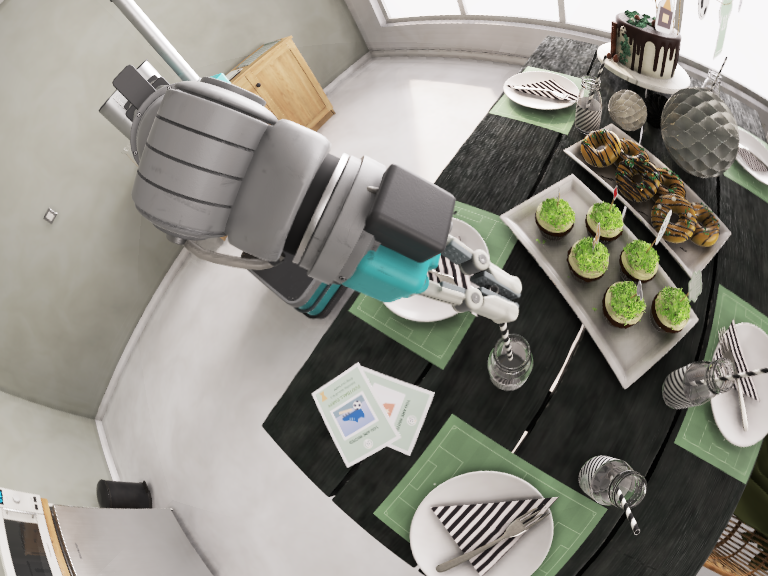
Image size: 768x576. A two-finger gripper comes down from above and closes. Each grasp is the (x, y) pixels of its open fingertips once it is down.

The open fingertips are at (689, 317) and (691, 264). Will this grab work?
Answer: Yes

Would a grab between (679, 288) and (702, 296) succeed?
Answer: Yes

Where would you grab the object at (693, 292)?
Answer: [[683, 313], [696, 268]]

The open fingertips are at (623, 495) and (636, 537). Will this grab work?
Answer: Yes

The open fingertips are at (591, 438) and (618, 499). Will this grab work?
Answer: No

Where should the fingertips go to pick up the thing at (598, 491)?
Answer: [[619, 448], [643, 507]]

